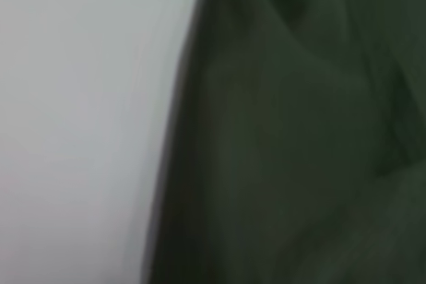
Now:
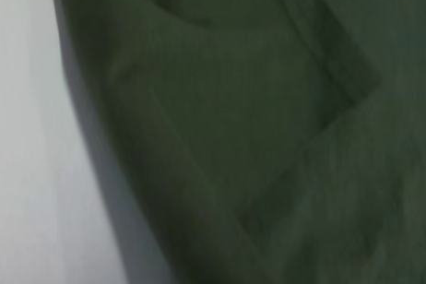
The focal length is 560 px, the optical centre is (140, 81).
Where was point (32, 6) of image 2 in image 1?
[186, 0]
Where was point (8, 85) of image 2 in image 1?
[155, 59]
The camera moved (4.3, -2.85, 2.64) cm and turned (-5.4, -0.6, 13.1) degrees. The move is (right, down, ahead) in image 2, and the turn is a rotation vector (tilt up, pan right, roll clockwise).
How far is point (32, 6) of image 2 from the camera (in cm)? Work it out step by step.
Same point in image 1: (186, 0)
Lens distortion: small
With the camera's turn undone = (186, 0) rotated by (5.4, 0.6, -13.1) degrees = (167, -64)
Disparity in x = 167 - 32 = 135 px
Pixels from centre = 167 - 140 = 27 px
Depth = (focal length × move right - pixels from centre × move ahead) / disparity = (560 × 4.3 - 27 × 2.64) / 135 = (2408 - 71.28) / 135 = 2336.72 / 135 = 17.3 cm
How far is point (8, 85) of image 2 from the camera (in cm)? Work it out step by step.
Same point in image 1: (155, 59)
Lens distortion: small
With the camera's turn undone = (155, 59) rotated by (5.4, 0.6, -13.1) degrees = (150, 3)
Disparity in x = 150 - 8 = 142 px
Pixels from centre = 150 - 140 = 10 px
Depth = (focal length × move right - pixels from centre × move ahead) / disparity = (560 × 4.3 - 10 × 2.64) / 142 = (2408 - 26.4) / 142 = 2381.6 / 142 = 16.8 cm
